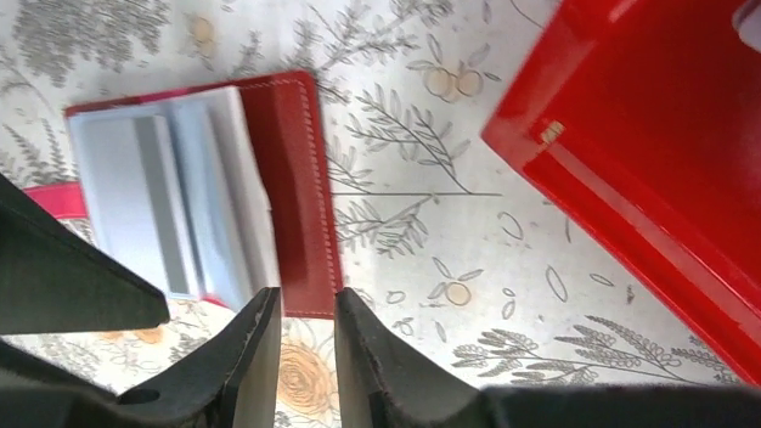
- Could you work out how far sideways the hand needs to shift to line up with the red cover at (653, 124) in centimeters?
- 9.6 centimetres right
- How far forward of the tool tip is the red cover at (653, 124), along the tool axis in centimeters?
- 3.5 centimetres
